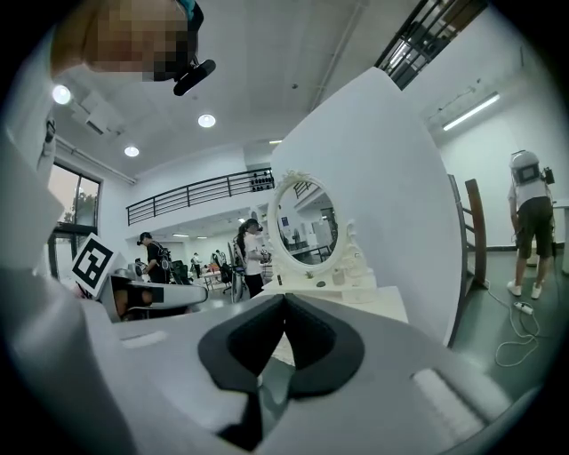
Report the depth value at pixel (x=308, y=165).
[a] 3.7ft
[b] 7.4ft
[c] 5.3ft
[c]
Report the depth value at pixel (x=185, y=233).
[a] 15.5ft
[b] 22.0ft
[a]
Report the depth value at pixel (x=170, y=198).
[a] 57.5ft
[b] 120.5ft
[c] 27.4ft
[d] 13.1ft
[d]
Report the depth value at pixel (x=191, y=223).
[a] 27.3ft
[b] 19.3ft
[c] 13.7ft
[c]
Report the depth value at pixel (x=275, y=194).
[a] 3.1ft
[b] 1.9ft
[a]
Report the depth value at pixel (x=181, y=277).
[a] 8.8ft
[b] 4.4ft
[a]
distance camera pixel (x=180, y=149)
[a] 27.0ft
[b] 13.3ft
[b]
